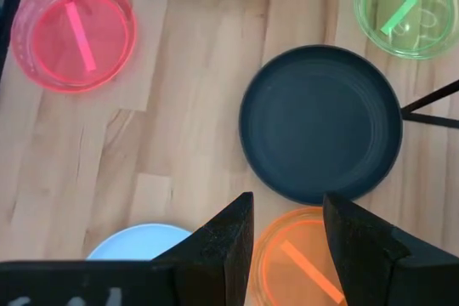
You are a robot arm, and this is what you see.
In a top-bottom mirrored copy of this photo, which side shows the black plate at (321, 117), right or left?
Right
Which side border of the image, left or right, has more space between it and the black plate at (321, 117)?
Left
